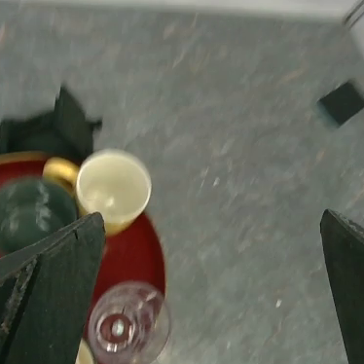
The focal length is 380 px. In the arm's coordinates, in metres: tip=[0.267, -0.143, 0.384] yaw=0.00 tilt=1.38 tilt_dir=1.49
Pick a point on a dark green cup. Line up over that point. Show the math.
Dark green cup: at (26, 212)
Spot straight below the gripper: (103, 312)
Error right in the image ≈ -0.096 m
Error up in the image ≈ 0.106 m
Image right, in the arm's axes = (cos(yaw), sin(yaw)) = (cos(0.00), sin(0.00)) = (1.000, 0.000)
Image up, in the arm's axes = (-sin(yaw), cos(yaw)) = (0.000, 1.000)
Move = error right × image right + error up × image up = -0.096 × (1.000, 0.000) + 0.106 × (0.000, 1.000) = (-0.096, 0.106) m
New position = tip + move = (0.267, -0.143) + (-0.096, 0.106) = (0.171, -0.037) m
Length of the move = √((-0.096)² + 0.106²) = 0.143 m
Lined up before the move (within 0.02 m)? 0.143 ≥ 0.02, so no
